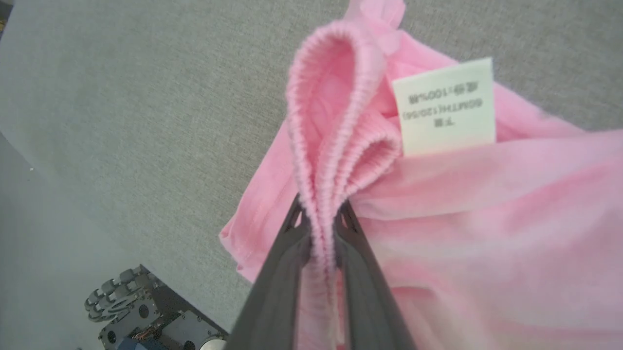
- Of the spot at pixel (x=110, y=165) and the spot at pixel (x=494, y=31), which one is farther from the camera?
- the spot at pixel (x=110, y=165)
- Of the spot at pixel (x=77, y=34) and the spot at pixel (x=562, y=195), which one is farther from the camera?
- the spot at pixel (x=77, y=34)
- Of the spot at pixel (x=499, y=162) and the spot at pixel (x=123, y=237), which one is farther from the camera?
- the spot at pixel (x=123, y=237)
